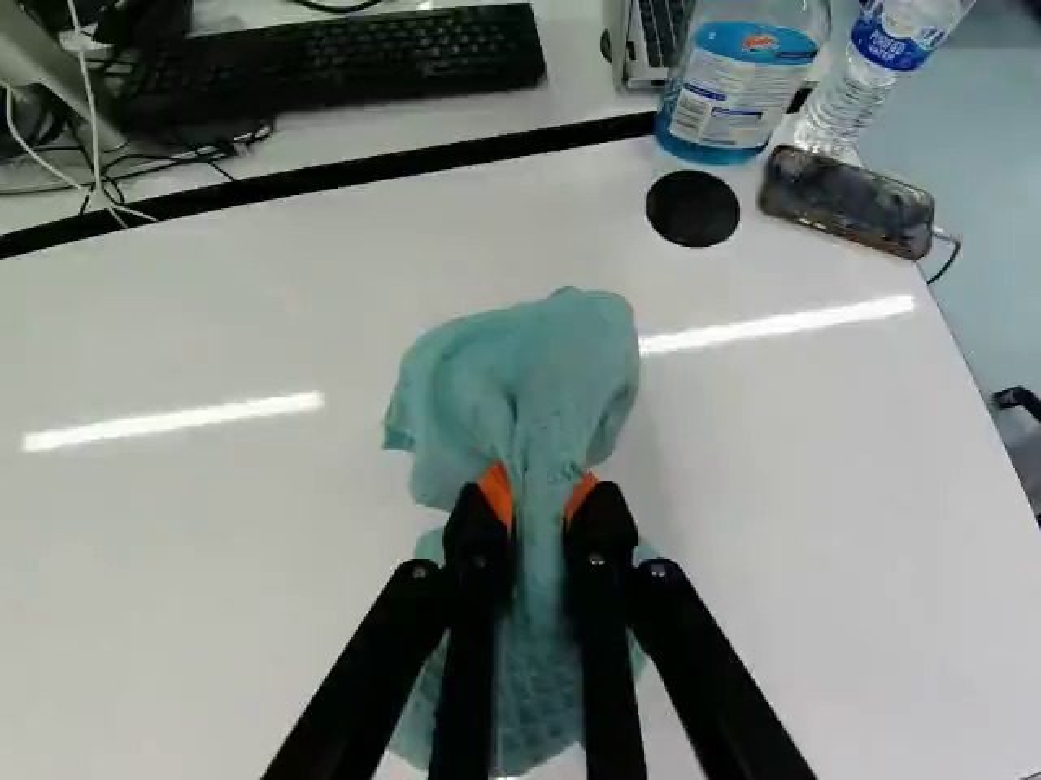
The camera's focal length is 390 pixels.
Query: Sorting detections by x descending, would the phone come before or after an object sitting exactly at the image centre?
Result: before
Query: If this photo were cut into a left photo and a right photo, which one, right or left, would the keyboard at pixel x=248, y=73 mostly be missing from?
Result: right
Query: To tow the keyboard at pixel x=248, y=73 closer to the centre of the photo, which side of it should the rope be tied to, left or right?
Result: right
